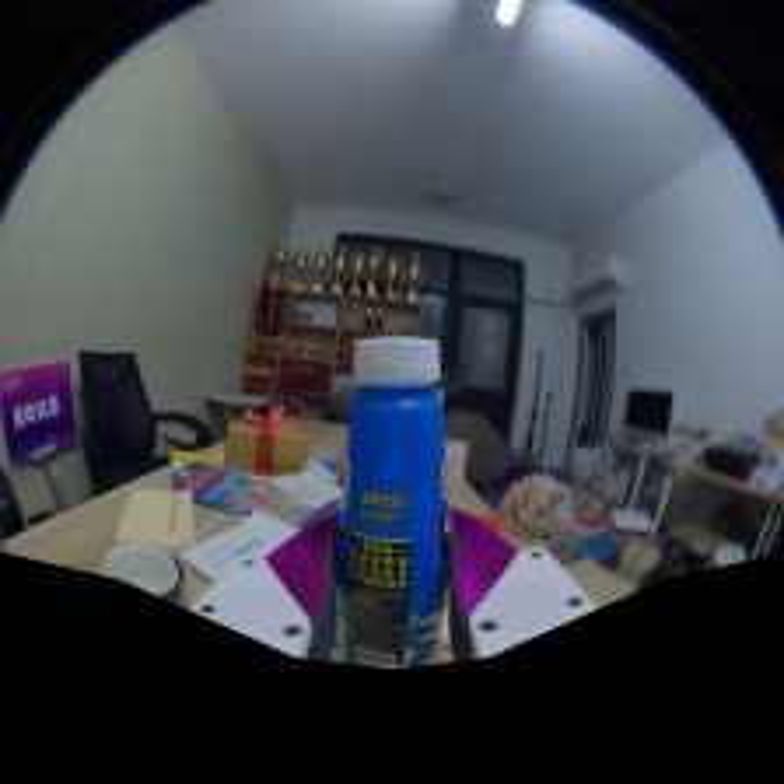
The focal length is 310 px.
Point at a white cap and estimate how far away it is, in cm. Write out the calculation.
Pixel: (397, 358)
Edges: (397, 337), (397, 386)
Span in pixels = 386 - 337 = 49 px
Actual span ≈ 1.6 cm
Depth = focal length * actual span / span in pixels = 310 * 1.6 / 49 = 10.1 cm
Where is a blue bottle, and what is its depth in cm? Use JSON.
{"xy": [393, 491], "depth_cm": 9.5}
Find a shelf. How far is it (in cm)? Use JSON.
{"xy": [341, 309], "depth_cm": 308.9}
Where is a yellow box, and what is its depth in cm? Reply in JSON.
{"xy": [267, 442], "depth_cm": 68.0}
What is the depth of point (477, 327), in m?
3.408
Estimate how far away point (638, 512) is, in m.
1.384
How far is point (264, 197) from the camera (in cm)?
253.9
